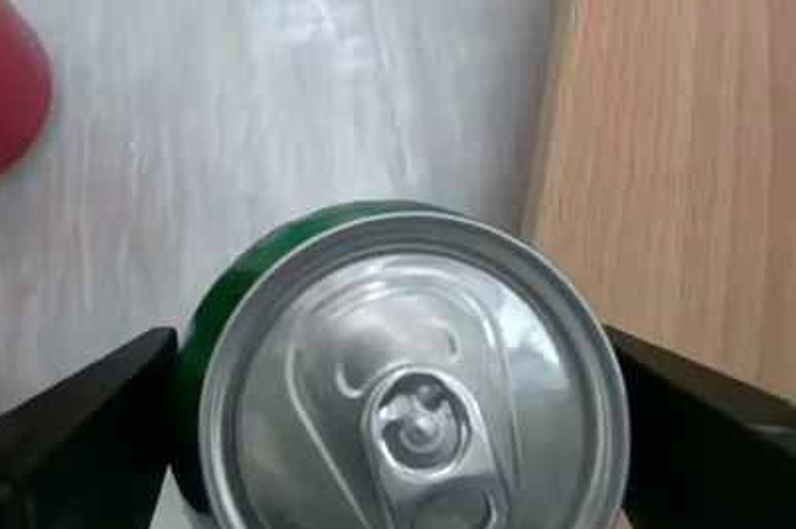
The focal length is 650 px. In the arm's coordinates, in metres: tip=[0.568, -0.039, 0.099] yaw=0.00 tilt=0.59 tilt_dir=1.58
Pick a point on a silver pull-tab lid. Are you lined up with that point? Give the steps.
Silver pull-tab lid: at (411, 407)
Going straight down, the gripper lands at: (380, 370)
Error right in the image ≈ 0.001 m
Error up in the image ≈ -0.007 m
Image right, in the arm's axes = (cos(yaw), sin(yaw)) = (cos(0.00), sin(0.00)) = (1.000, 0.000)
Image up, in the arm's axes = (-sin(yaw), cos(yaw)) = (0.000, 1.000)
Move = error right × image right + error up × image up = 0.001 × (1.000, 0.000) + (-0.007) × (0.000, 1.000) = (0.001, -0.007) m
Target = tip + move = (0.568, -0.039) + (0.001, -0.007) = (0.569, -0.046) m
Distance to move = √(0.001² + (-0.007)²) = 0.007 m
Lined up (within 0.02 m)? 0.007 < 0.02, so yes
